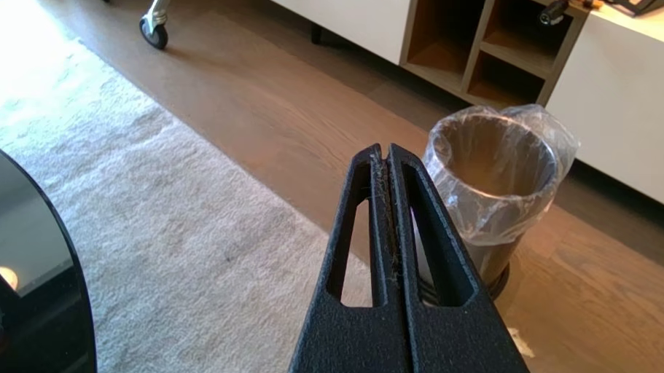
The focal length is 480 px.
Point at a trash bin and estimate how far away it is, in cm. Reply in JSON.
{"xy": [500, 152], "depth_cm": 83.1}
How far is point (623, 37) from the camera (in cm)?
84.6
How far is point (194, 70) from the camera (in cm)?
136.7
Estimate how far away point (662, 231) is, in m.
1.058
